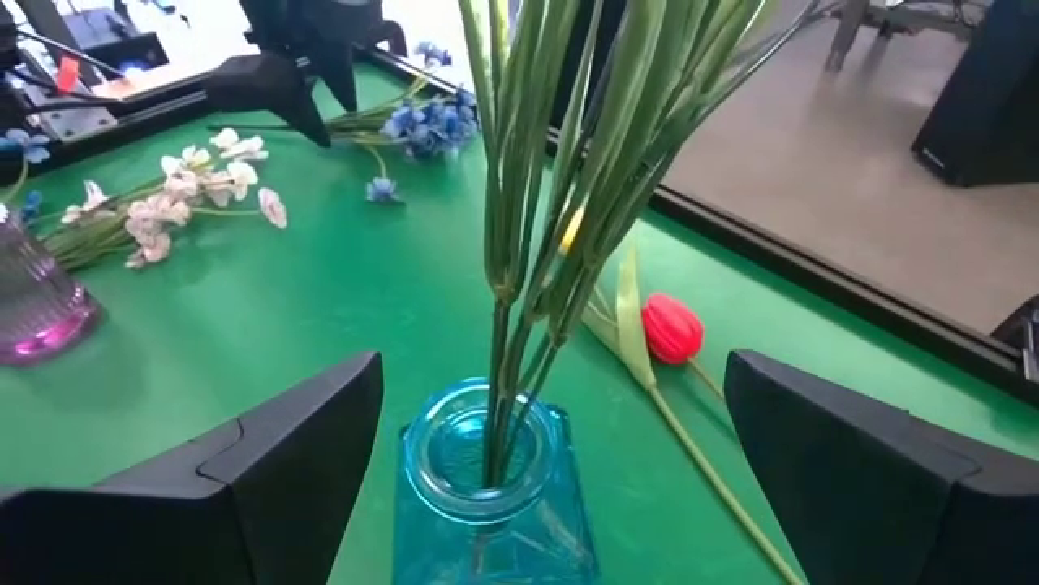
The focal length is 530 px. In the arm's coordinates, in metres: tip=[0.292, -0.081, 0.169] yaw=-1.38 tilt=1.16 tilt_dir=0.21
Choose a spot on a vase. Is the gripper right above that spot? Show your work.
Vase: at (484, 476)
Spot straight below the gripper: (563, 533)
Error right in the picture: about -0.024 m
Error up in the picture: about 0.010 m
Picture right, in the arm's axes = (cos(yaw), sin(yaw)) = (cos(-1.38), sin(-1.38)) = (0.190, -0.982)
Picture up, in the arm's axes = (-sin(yaw), cos(yaw)) = (0.982, 0.190)
Move = error right * picture right + error up * picture up = -0.024 * (0.190, -0.982) + 0.010 * (0.982, 0.190) = (0.005, 0.025) m
Goal = tip + move = (0.292, -0.081) + (0.005, 0.025) = (0.297, -0.056) m
Distance to move = sqrt(0.005^2 + 0.025^2) = 0.025 m
Lined up (within 0.02 m)? 0.025 >= 0.02, so no
